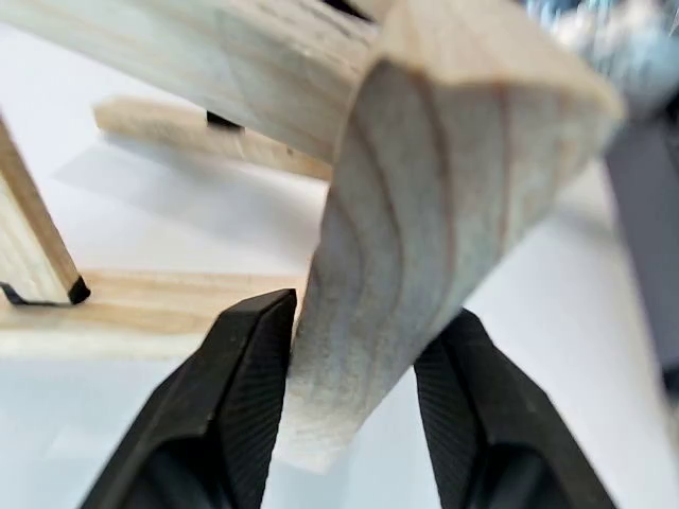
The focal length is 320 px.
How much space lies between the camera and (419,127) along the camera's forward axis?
0.154 feet

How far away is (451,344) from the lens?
0.06m

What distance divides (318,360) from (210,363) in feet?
0.09

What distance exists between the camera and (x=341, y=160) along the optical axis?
5.3 centimetres

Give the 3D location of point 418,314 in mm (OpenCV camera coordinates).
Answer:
(14, 7, 63)

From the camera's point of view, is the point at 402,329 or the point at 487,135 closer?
the point at 487,135

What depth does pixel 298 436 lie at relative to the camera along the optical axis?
10.9cm

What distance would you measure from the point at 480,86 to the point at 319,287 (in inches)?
1.68

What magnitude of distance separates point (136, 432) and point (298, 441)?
6.4cm

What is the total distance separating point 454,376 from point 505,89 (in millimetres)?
46

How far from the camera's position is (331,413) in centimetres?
9.6

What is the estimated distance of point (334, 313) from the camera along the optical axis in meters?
0.07

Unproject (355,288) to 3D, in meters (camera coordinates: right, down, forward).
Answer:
(0.002, 0.002, 0.063)

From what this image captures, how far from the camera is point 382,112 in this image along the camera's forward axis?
0.05 m

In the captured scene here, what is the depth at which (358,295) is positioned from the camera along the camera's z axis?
2.52 inches

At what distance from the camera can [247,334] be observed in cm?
6.7

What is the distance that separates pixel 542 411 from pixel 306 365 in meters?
0.05

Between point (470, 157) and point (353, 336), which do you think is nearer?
point (470, 157)

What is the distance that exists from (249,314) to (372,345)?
0.094 ft

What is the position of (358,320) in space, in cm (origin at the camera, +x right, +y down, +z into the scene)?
(0.3, 0.9, 6.8)
